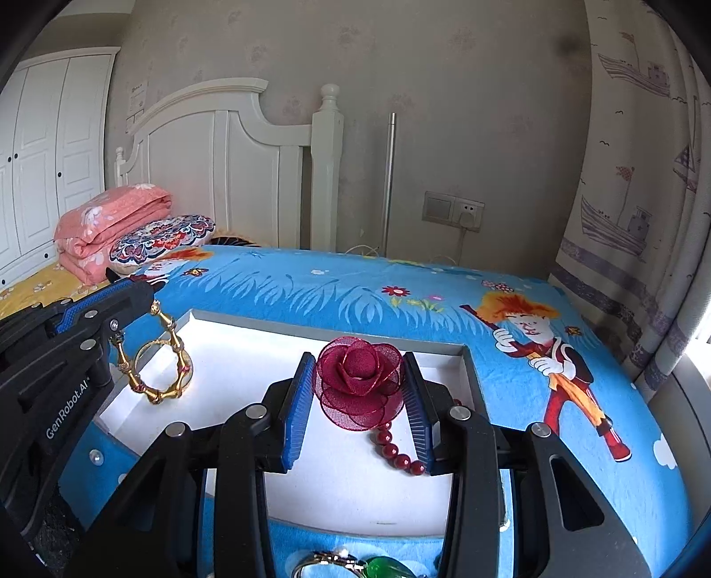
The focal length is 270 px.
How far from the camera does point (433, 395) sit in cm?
8.9

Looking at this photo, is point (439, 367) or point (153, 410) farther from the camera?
point (439, 367)

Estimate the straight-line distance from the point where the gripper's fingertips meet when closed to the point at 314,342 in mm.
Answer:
132

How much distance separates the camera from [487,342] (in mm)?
296

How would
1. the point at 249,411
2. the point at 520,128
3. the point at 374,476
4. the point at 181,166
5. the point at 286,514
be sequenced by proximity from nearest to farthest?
1. the point at 249,411
2. the point at 286,514
3. the point at 374,476
4. the point at 520,128
5. the point at 181,166

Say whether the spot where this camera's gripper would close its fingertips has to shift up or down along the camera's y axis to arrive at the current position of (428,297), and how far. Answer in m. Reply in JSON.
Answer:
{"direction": "up", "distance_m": 0.032}

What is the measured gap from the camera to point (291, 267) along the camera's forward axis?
44.1 cm

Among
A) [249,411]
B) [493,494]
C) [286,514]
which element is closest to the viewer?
[493,494]

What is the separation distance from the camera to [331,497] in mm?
138

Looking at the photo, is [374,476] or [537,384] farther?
[537,384]

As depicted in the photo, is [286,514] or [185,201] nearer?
[286,514]

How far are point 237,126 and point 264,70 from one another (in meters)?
0.234

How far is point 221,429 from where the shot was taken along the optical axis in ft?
0.219

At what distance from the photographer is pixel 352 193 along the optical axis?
0.799 meters

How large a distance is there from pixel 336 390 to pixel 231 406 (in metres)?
0.137

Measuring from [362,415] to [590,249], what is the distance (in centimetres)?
55.4

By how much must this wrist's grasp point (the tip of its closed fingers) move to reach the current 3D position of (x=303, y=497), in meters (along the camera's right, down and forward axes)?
(-0.035, 0.092, 0.007)

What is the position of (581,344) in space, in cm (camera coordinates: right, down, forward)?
(31.9, 7.2, 29.1)

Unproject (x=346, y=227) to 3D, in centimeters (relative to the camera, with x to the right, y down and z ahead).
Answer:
(-3.4, -20.9, 85.2)

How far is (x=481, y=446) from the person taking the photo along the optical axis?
0.198 feet

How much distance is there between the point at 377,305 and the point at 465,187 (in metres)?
0.534

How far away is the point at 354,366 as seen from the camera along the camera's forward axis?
0.367ft

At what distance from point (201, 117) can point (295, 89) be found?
0.421 meters

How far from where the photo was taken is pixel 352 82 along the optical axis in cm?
64.3

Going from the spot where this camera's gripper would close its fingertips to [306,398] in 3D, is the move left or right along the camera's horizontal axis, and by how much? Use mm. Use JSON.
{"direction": "left", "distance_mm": 21}

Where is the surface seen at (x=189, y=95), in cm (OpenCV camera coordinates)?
(-68.0, -80.1, 73.2)

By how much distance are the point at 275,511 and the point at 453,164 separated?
0.802 meters
